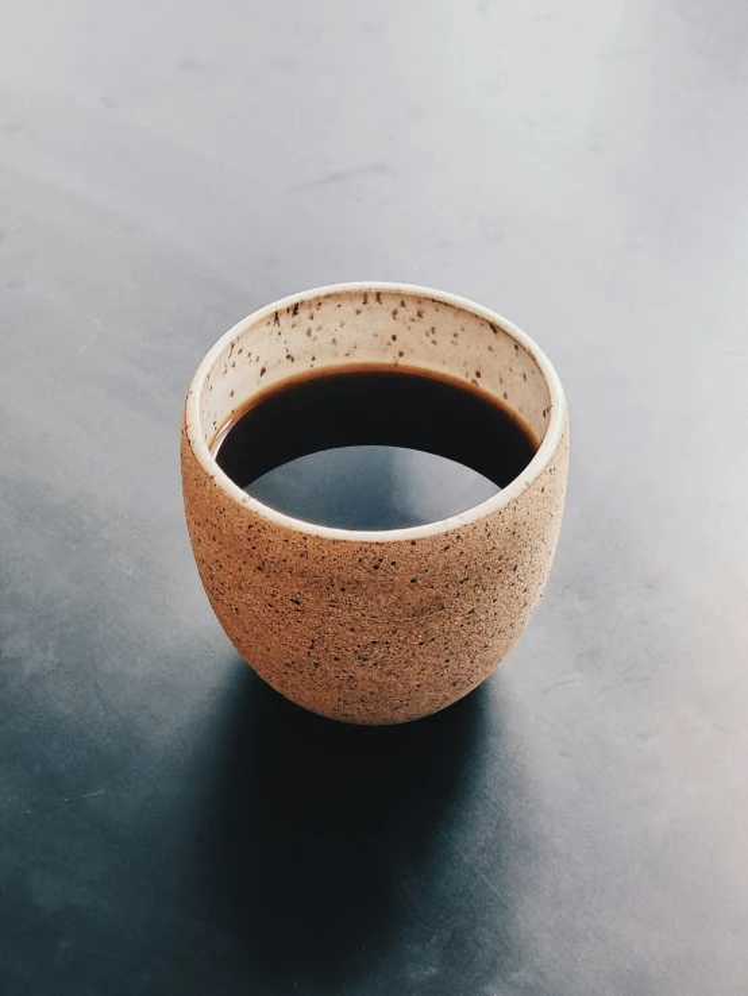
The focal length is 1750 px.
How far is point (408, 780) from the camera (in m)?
0.43
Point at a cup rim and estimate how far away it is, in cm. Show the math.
Position in the image: (377, 535)
Opposite edges: (185, 421), (563, 421)
Span in the image = 563 − 185 = 378 px
True span ≈ 8.2 cm
Depth = focal length × true span / span in the image = 1750 × 8.2 / 378 = 38.0 cm
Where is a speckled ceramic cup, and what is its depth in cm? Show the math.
Position in the image: (373, 579)
Opposite edges: (373, 721), (377, 284)
Span in the image = √((377 − 373)² + (721 − 284)²) = 437 px
True span ≈ 9.7 cm
Depth = focal length × true span / span in the image = 1750 × 9.7 / 437 = 38.8 cm
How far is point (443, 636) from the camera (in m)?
0.38
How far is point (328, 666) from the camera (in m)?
0.39
